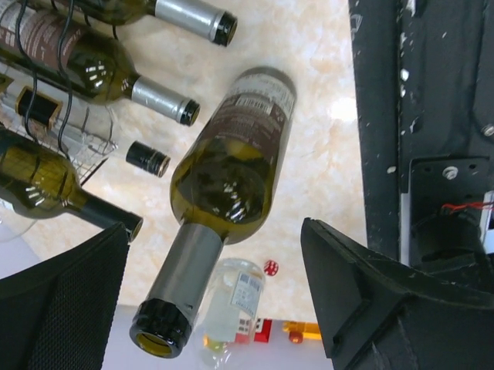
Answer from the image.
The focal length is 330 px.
Sliding a ruler held flat across the picture from its top edge downward, which of the dark green wine bottle near [96, 62] or the black bottle cap near [161, 327] does the ruler reach first? the dark green wine bottle
Which of the gripper's sides, right or left, faces the dark green wine bottle near [96, 62] from the wrist camera's view? left
